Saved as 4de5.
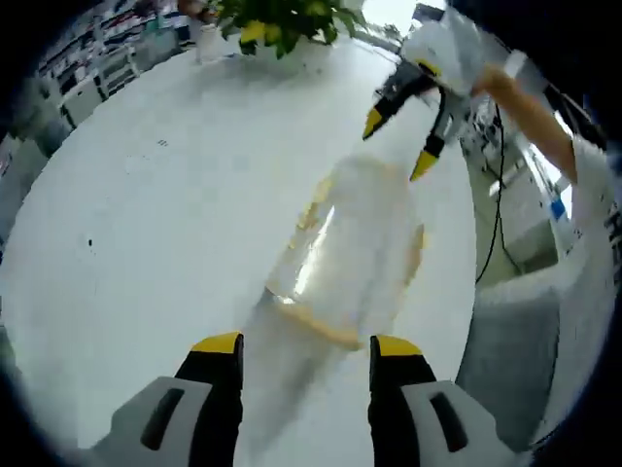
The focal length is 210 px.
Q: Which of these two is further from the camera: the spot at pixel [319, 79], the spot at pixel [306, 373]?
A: the spot at pixel [319, 79]
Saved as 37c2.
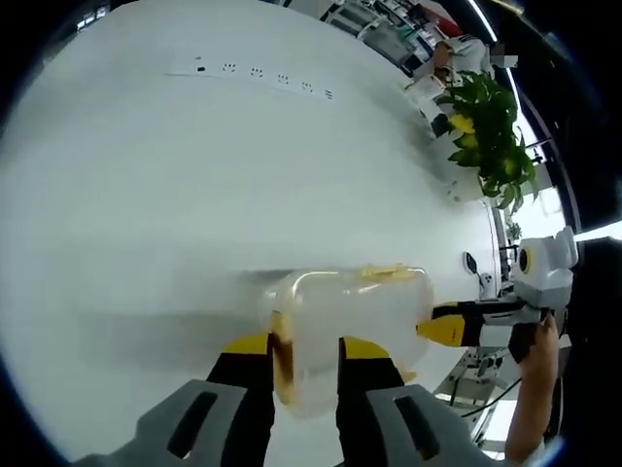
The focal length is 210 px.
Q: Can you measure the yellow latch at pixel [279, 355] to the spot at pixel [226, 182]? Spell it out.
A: fifteen centimetres
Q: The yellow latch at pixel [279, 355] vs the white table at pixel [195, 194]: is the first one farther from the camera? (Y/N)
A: N
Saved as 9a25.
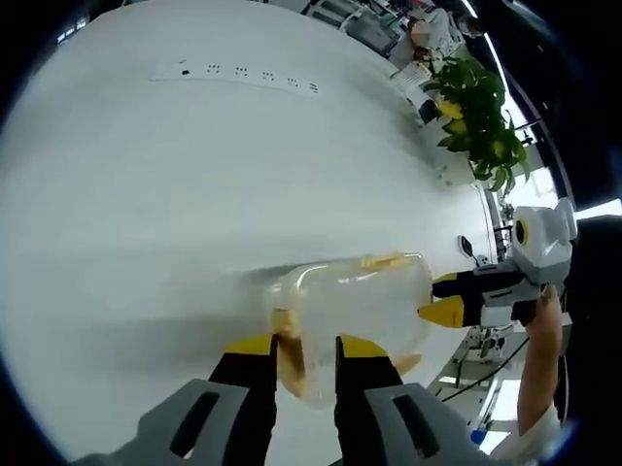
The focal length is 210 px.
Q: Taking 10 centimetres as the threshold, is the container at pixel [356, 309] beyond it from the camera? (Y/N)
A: Y
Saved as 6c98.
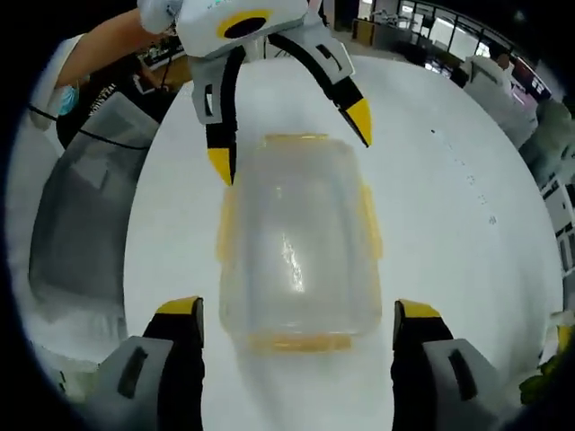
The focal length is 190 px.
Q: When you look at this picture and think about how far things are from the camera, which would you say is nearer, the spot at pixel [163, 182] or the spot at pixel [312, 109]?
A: the spot at pixel [163, 182]
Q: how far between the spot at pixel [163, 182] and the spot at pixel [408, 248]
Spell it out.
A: thirty-six centimetres
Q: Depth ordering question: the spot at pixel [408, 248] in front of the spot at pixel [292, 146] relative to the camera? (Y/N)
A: Y
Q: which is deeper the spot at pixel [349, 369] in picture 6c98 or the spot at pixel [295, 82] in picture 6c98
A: the spot at pixel [295, 82] in picture 6c98
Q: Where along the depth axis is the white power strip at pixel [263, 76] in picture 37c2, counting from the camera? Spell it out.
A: twenty-two centimetres
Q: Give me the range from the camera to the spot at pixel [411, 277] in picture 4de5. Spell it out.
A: twenty-five centimetres
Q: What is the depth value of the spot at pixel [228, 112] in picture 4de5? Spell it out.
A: thirty-one centimetres
